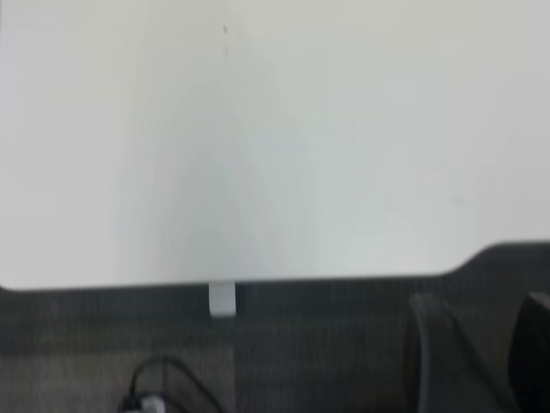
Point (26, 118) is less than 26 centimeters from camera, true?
No.

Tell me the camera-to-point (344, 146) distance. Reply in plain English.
Depth: 48.9 centimeters.

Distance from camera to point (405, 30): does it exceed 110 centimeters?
No.

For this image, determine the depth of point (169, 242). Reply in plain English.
Close to 47.5 centimeters.

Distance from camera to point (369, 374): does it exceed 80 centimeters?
Yes.

